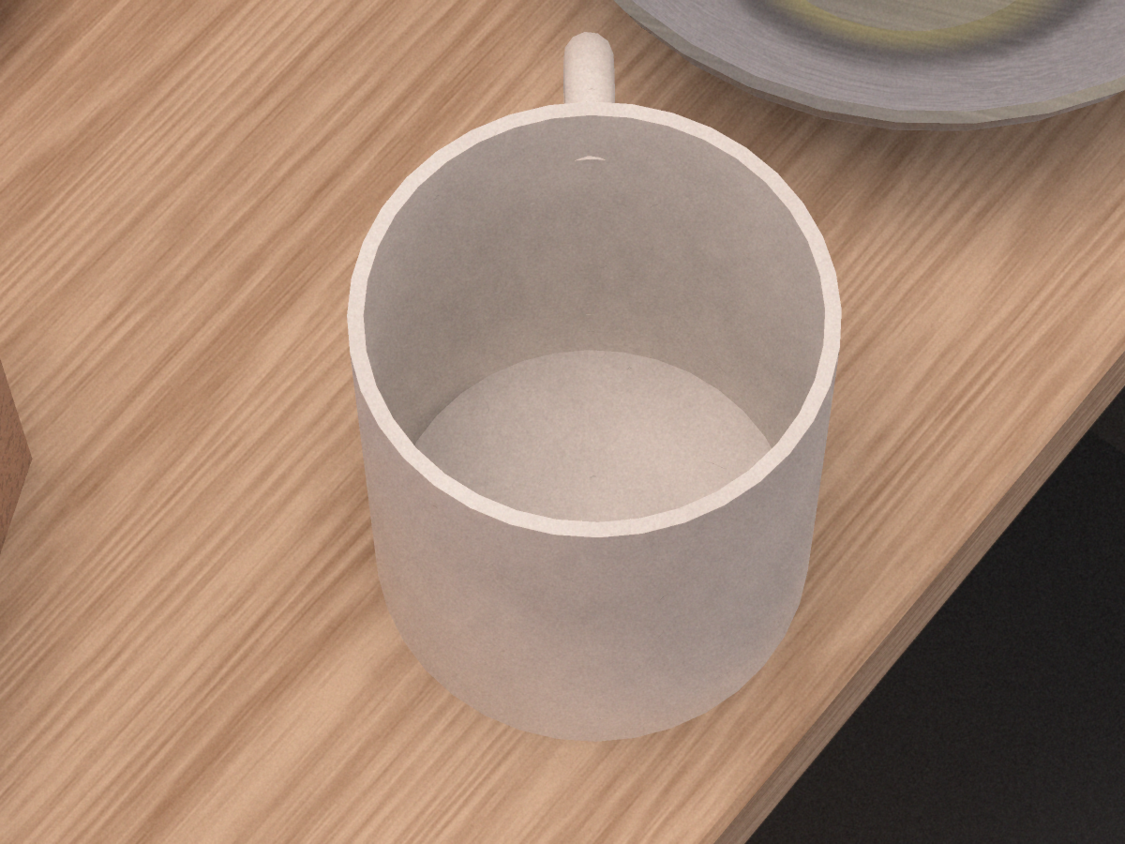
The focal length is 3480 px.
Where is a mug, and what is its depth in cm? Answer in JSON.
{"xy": [594, 393], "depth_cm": 73.7}
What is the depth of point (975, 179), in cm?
76.5
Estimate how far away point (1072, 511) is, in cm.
173.6
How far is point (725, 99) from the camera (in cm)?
77.4
